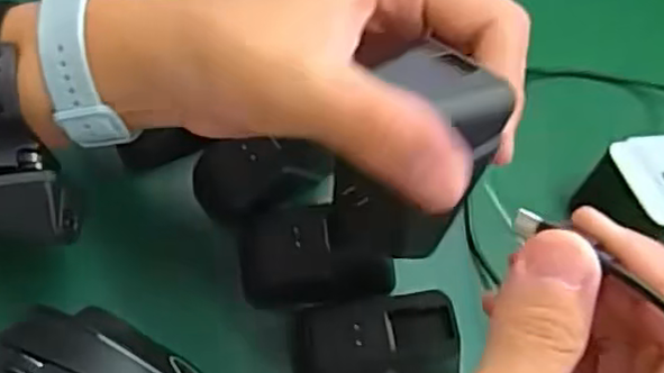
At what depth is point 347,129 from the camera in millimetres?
218

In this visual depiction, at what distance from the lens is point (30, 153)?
283 millimetres

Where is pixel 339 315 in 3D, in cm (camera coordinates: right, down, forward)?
(0.1, 5.7, 32.6)

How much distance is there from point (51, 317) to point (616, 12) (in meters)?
0.747

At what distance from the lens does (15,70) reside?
0.267 metres

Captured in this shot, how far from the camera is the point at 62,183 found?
28.4 centimetres

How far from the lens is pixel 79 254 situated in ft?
1.149

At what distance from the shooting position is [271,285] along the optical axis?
33.5cm

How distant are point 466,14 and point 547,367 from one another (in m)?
0.116

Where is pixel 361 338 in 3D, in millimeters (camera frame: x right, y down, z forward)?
(10, 66, 319)

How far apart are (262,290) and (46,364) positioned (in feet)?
0.345

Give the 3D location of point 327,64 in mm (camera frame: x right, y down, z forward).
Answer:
(-3, -37, 233)

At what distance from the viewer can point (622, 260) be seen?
210mm

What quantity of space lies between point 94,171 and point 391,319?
16.5 centimetres

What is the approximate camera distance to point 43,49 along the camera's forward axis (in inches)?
10.42

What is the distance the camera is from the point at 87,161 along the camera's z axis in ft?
1.175
